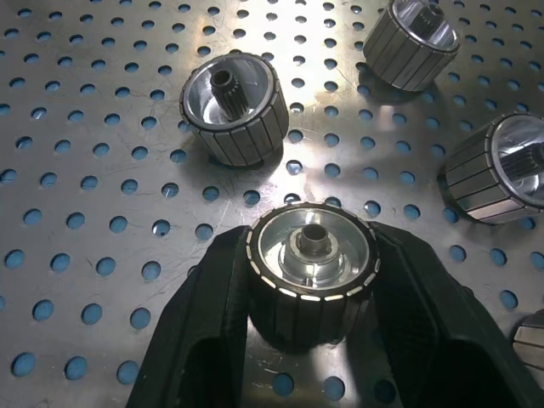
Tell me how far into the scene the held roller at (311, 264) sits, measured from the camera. 8.9 cm
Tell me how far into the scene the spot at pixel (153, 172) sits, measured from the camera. 12.4 cm
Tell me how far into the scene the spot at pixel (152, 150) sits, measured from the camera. 12.9 cm
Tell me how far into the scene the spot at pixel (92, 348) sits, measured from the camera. 9.7 cm
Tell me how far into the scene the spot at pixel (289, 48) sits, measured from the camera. 15.8 cm
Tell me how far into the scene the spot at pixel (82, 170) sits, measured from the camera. 12.3 cm
